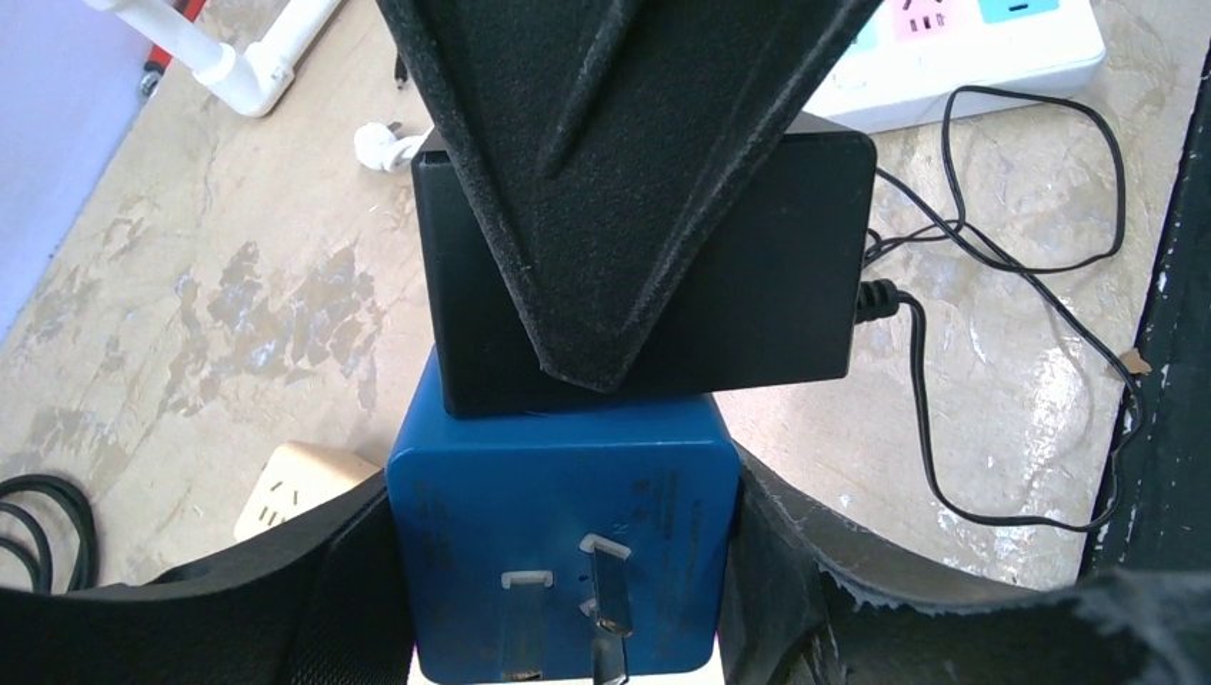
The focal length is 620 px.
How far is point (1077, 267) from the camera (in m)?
0.283
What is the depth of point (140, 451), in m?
0.405
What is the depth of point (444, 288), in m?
0.094
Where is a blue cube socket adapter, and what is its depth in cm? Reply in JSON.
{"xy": [561, 510], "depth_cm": 10.4}
